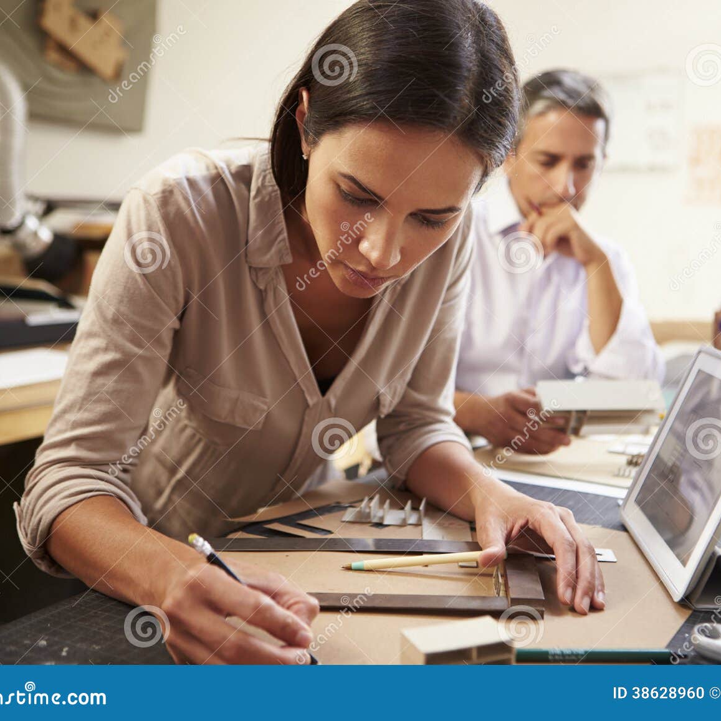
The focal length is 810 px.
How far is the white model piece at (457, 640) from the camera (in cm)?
74.1
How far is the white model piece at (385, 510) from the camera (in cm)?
117.6
